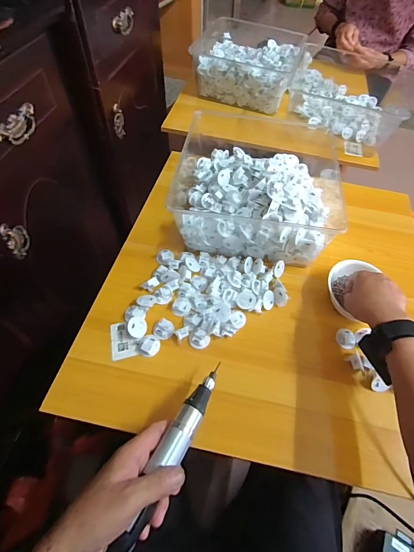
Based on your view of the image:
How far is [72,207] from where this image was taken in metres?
0.743

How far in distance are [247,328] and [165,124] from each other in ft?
1.986

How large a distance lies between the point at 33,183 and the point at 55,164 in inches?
2.41

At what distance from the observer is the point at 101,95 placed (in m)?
0.662

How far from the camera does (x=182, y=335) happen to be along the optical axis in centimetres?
55.7

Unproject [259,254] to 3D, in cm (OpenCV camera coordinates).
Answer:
(10.0, -4.8, 61.5)

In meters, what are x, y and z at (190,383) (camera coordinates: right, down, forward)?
(-0.021, 0.151, 0.537)

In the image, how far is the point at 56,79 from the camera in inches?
21.67

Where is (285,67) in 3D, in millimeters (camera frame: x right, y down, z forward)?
(234, -630, 874)

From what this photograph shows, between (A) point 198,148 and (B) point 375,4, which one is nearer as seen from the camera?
(A) point 198,148

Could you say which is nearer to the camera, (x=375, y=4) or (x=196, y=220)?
(x=196, y=220)

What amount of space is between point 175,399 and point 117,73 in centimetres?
66.2

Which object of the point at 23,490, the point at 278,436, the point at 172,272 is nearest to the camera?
the point at 278,436

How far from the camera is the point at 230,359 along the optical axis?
563 millimetres

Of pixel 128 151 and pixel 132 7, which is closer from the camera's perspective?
pixel 132 7

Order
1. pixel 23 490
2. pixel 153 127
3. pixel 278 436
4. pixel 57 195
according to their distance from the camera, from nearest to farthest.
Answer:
pixel 278 436 < pixel 57 195 < pixel 23 490 < pixel 153 127

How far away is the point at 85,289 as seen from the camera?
0.891 meters

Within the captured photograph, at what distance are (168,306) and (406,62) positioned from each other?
1176mm

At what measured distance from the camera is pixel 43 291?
748 mm

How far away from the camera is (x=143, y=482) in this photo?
1.267 feet

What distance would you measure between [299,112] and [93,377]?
2.718 feet

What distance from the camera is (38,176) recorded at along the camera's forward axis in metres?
0.616

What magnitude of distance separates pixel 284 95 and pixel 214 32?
39.2 centimetres
